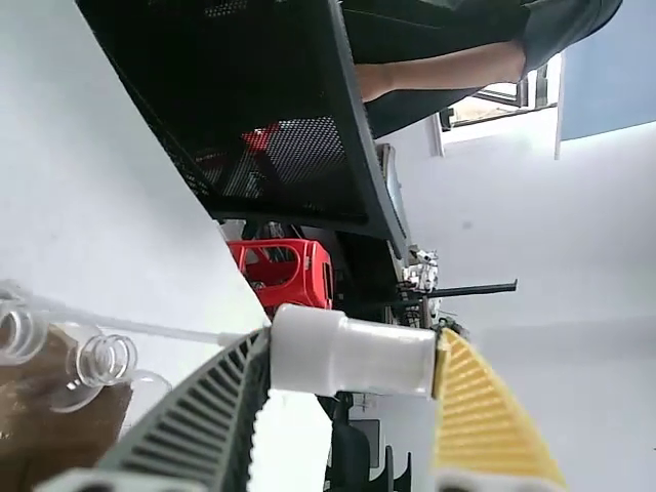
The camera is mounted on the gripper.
Range to the surface at <518, 283> (metres)? Just the number.
=> 2.55
Looking at this photo, what's the depth of the surface at <19, 71> (metres)? Just the number.
=> 0.29
How much more distant from the viewpoint is the surface at <370, 412> than the surface at <584, 421> (metres)? Just the number.
=> 0.40
What is the depth value of the surface at <539, 374> (metres)? Just the number.
=> 2.49
